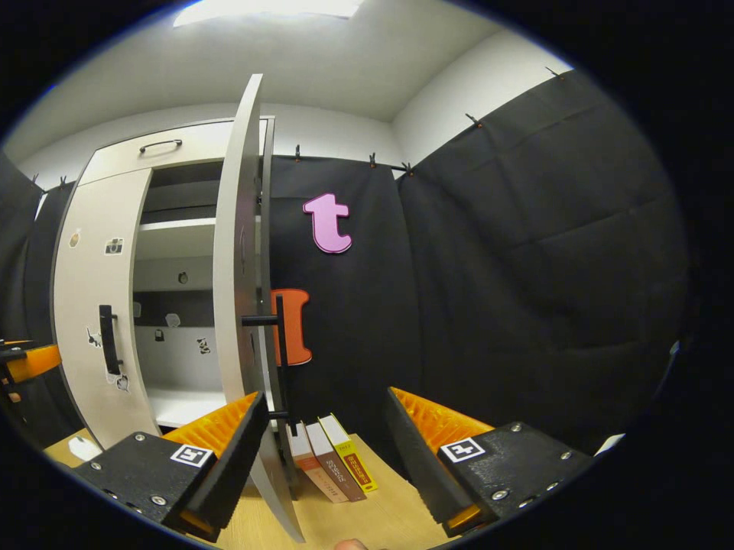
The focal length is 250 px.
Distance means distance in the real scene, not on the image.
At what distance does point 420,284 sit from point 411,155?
134.1cm

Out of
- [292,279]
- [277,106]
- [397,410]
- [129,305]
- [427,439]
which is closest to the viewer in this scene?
[427,439]

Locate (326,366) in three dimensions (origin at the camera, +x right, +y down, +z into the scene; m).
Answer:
(-0.129, 0.351, 0.766)

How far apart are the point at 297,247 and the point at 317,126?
1428mm

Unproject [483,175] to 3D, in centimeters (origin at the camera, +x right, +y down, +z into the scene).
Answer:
(50.7, -46.4, 86.6)

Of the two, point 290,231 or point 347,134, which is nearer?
point 290,231

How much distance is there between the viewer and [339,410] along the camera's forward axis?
761 millimetres

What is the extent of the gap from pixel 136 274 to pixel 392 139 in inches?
85.85

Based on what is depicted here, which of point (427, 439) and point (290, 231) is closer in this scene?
point (427, 439)

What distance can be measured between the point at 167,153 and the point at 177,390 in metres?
0.620

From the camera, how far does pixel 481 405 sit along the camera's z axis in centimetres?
76.2

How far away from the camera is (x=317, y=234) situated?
84.3cm

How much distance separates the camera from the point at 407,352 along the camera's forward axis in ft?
3.003

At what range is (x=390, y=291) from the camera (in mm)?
933

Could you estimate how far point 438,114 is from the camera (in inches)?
56.71

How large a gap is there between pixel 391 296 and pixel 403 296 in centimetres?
5.7

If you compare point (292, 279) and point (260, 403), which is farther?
point (292, 279)

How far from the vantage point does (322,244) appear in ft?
2.777

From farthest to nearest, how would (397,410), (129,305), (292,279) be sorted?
(292,279)
(129,305)
(397,410)

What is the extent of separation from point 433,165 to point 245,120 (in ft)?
3.744

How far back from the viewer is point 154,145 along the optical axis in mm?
270

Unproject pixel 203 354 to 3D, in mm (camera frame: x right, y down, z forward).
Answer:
(-414, 238, 498)

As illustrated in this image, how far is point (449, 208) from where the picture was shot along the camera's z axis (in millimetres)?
1025
